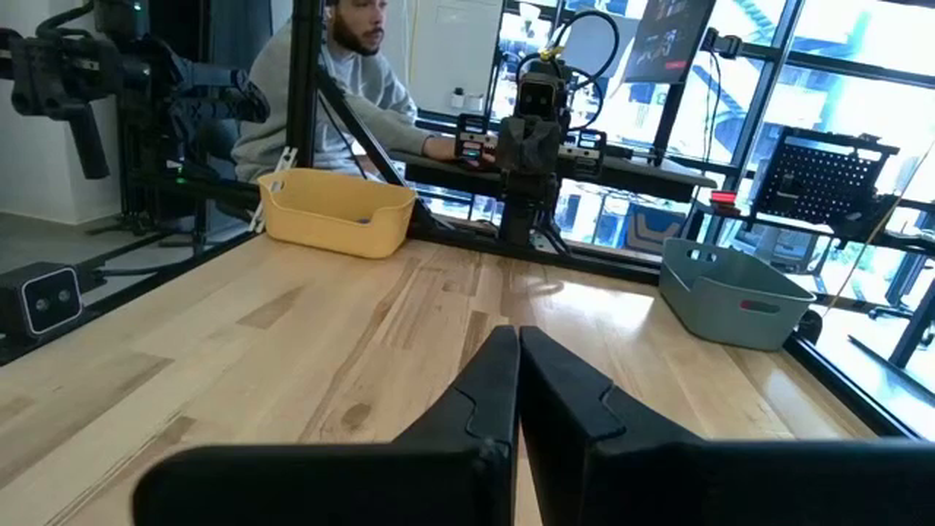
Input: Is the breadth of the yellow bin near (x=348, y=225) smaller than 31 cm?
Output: Yes.
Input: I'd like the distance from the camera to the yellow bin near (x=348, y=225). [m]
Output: About 0.626 m.
